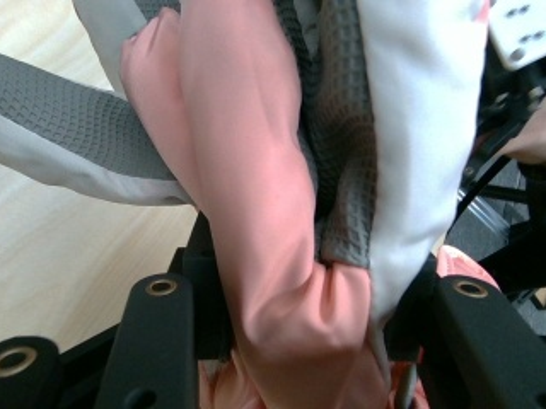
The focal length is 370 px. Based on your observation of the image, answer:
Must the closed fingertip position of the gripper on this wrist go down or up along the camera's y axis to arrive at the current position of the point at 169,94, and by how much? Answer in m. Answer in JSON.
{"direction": "up", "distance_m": 0.029}

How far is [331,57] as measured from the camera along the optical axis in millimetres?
61

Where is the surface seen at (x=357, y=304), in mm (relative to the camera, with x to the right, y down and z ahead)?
(16, 19, 69)

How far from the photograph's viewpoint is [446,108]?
0.059m

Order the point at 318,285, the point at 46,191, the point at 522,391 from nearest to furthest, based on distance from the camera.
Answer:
the point at 522,391 → the point at 318,285 → the point at 46,191

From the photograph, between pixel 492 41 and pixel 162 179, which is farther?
pixel 492 41

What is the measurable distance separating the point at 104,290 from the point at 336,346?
0.180 m

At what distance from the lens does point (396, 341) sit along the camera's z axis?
7.8cm

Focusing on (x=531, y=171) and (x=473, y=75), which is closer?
(x=473, y=75)

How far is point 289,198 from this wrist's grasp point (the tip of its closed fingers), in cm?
4.9

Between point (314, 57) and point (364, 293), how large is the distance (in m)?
0.044

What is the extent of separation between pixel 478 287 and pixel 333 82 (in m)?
0.048

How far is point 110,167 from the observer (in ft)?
0.264

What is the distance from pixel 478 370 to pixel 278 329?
0.105 ft

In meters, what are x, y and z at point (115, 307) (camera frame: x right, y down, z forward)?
(-0.092, 0.060, 0.211)

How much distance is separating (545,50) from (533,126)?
0.094 meters

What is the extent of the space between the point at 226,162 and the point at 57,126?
4.3 centimetres

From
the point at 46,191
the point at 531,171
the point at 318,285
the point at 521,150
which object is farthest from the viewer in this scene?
the point at 531,171

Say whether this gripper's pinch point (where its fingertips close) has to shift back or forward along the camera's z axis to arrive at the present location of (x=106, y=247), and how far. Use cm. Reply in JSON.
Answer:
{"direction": "forward", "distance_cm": 10.5}

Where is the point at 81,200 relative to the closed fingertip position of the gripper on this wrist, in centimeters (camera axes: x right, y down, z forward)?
(-12.3, -1.0, 10.7)

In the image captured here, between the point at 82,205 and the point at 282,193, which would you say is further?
the point at 82,205

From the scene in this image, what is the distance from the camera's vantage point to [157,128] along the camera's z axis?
0.075m

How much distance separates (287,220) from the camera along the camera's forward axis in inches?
2.61

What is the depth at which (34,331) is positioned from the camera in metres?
0.189

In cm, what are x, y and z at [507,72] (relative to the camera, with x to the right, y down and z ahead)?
(14.2, -8.1, 22.9)

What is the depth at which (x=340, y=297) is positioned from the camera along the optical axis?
68mm

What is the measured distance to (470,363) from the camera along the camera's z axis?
2.17 inches
